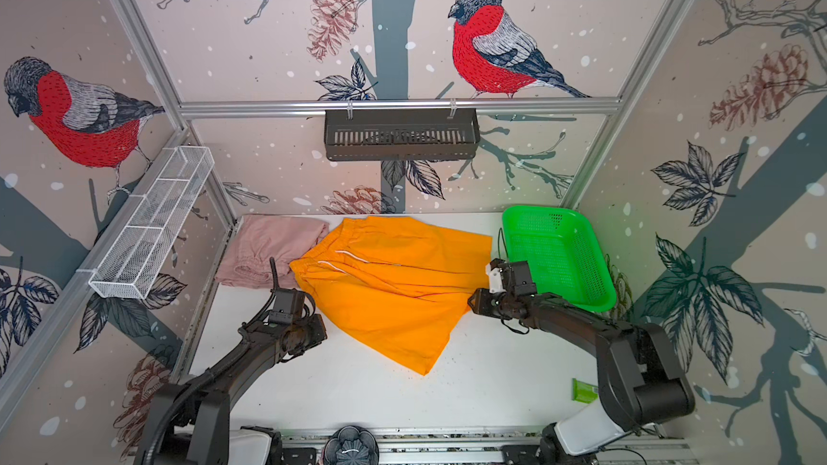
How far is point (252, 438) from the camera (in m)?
0.599
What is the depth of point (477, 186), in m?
1.194
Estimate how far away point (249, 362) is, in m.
0.542
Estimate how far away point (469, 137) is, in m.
0.941
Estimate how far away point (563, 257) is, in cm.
110.5
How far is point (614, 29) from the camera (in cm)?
82.4
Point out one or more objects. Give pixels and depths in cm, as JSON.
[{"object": "horizontal aluminium frame bar", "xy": [334, 108], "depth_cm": 91.6}, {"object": "black hanging wire basket", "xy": [368, 135], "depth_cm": 107.6}, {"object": "black round fan", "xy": [351, 453], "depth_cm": 75.3}]
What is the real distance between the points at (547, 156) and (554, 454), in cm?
82.8
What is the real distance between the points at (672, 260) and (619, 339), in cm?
46.1
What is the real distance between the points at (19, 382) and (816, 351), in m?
1.188
